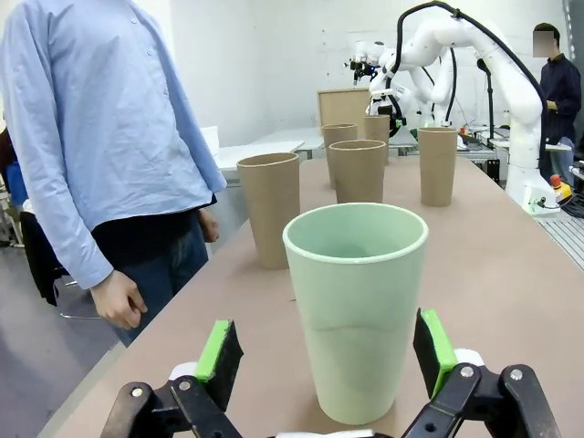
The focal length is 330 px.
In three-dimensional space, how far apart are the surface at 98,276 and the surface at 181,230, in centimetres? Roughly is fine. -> roughly 22cm
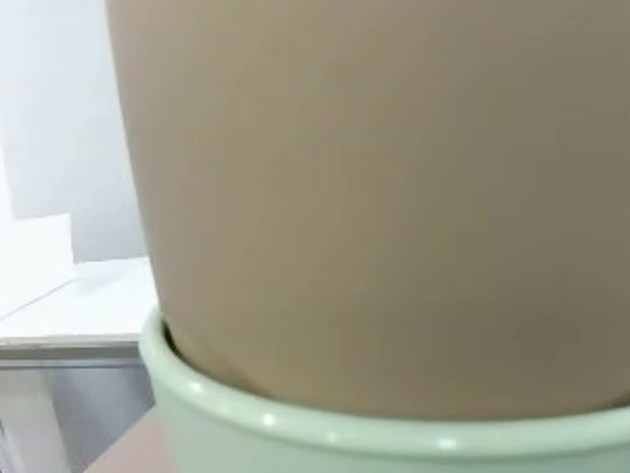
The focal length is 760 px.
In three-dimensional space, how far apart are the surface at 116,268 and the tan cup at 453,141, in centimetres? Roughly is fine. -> roughly 179cm
